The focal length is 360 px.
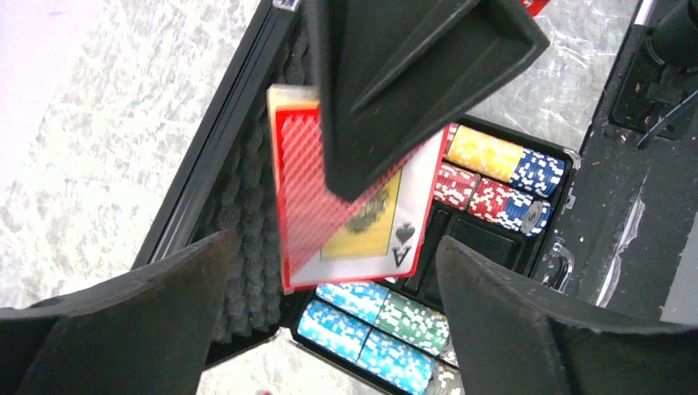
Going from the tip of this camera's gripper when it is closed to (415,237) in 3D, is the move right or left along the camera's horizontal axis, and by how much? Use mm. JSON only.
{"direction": "right", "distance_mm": 38}

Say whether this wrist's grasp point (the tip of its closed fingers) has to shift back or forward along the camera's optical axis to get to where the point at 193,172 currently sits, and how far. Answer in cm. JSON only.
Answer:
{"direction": "forward", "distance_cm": 4.0}

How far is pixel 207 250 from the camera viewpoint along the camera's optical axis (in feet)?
0.406

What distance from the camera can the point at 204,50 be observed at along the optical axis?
19.53 inches

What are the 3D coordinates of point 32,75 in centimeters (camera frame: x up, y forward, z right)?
(18.1, 51.0, -45.8)

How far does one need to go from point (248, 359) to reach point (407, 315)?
0.662 ft

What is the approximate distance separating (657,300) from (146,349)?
0.438 metres

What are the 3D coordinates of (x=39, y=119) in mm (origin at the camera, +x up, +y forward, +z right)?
(121, 532, -467)

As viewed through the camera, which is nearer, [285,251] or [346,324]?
[285,251]

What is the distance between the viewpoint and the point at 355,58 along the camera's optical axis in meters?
0.102

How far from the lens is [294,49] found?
205 millimetres

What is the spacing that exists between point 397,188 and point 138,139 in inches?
18.44

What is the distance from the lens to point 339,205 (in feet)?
0.481

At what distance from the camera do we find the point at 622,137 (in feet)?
1.223

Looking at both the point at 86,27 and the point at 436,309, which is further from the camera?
the point at 86,27

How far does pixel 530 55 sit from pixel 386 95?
1.58 inches

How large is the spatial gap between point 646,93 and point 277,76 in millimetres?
395

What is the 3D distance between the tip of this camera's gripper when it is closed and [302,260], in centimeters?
1.7

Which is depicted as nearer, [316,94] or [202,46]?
[316,94]

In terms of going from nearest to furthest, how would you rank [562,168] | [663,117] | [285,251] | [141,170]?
[285,251]
[562,168]
[663,117]
[141,170]

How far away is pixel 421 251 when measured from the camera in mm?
384

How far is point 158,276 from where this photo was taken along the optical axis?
95mm

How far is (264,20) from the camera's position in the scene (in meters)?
0.195

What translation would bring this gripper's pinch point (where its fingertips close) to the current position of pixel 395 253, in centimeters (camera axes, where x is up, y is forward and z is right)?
(-0.8, 1.9, 2.8)

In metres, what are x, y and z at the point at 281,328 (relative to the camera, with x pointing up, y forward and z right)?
(-0.136, 0.375, -0.071)

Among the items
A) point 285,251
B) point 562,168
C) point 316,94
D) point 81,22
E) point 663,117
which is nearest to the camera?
point 316,94

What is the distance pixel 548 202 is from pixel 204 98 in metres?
0.439
